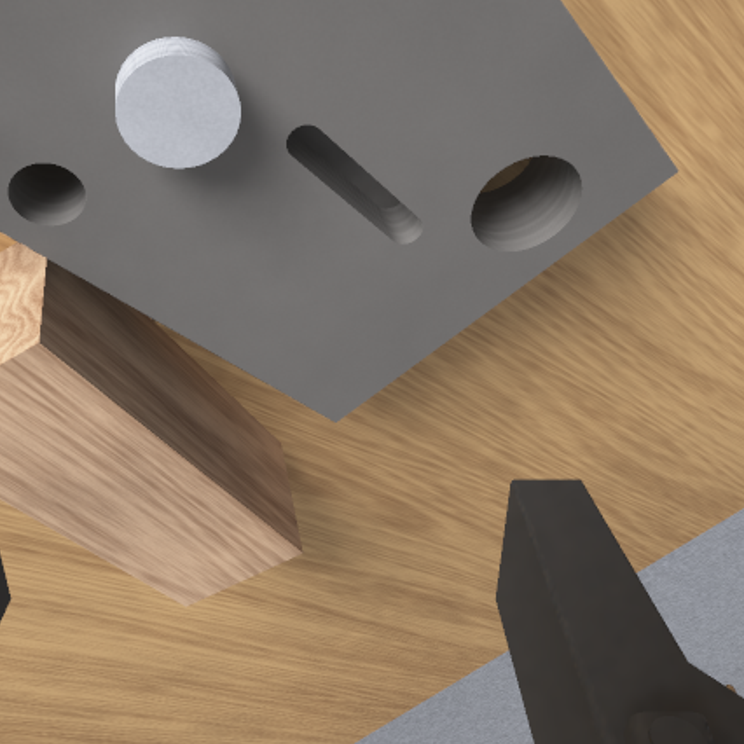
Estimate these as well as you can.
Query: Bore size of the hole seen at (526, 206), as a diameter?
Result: Approximately 2.9 cm.
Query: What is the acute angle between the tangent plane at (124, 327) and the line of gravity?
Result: Approximately 0 deg.
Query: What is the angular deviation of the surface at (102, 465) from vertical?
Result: Approximately 90 deg.
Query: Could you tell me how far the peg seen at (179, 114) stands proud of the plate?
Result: Approximately 0.8 cm.
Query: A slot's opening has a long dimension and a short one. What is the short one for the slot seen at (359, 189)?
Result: Approximately 0.9 cm.
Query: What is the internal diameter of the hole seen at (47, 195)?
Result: Approximately 1.6 cm.
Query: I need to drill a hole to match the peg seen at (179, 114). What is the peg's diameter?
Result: Approximately 2.5 cm.
